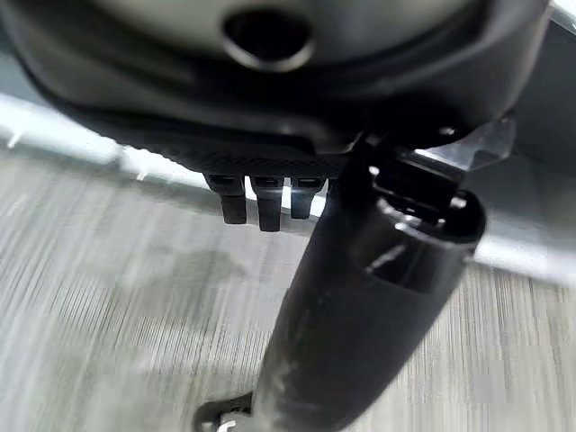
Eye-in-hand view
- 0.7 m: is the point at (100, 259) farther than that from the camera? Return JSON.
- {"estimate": false}
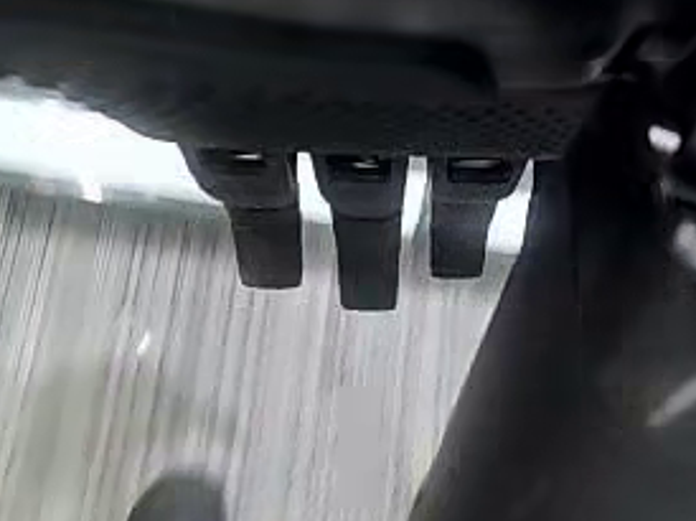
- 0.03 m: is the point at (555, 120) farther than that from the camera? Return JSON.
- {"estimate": true}
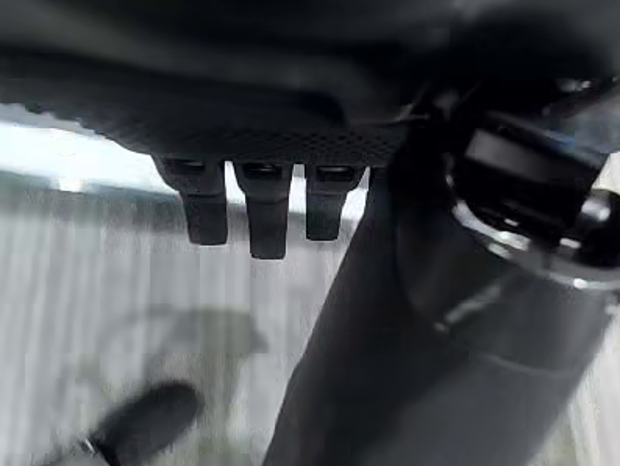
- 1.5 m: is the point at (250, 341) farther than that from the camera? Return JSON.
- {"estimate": false}
